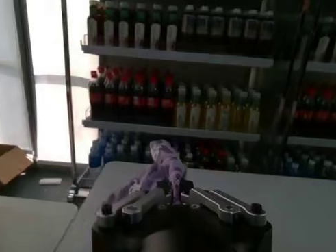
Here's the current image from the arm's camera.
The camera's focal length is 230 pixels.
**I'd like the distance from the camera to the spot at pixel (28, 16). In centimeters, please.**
156 cm

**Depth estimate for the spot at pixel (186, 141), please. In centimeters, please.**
135 cm

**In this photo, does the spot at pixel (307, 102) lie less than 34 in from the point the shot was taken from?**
No

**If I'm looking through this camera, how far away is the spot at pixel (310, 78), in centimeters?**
137 cm

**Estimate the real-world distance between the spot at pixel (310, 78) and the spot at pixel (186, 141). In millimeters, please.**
828 mm

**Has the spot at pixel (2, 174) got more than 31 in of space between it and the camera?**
Yes

